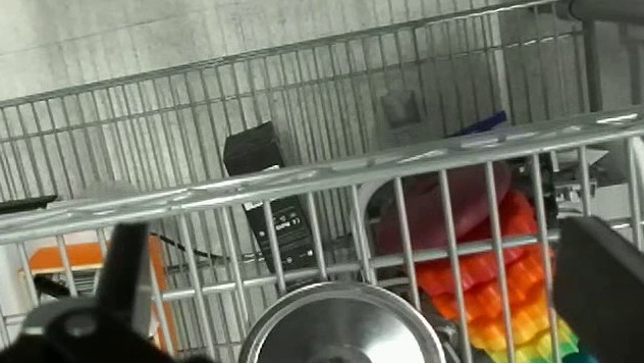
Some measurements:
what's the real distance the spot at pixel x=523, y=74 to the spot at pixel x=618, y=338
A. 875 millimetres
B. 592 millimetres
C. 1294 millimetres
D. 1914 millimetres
A. 875 millimetres
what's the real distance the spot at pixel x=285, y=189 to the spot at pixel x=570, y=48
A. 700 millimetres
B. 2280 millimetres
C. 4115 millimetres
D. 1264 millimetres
A. 700 millimetres
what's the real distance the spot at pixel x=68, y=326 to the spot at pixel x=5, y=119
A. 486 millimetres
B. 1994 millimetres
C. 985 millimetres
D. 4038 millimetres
C. 985 millimetres
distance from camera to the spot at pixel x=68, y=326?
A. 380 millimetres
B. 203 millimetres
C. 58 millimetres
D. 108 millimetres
D. 108 millimetres
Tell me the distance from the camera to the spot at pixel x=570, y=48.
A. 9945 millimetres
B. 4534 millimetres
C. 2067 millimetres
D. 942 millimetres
D. 942 millimetres
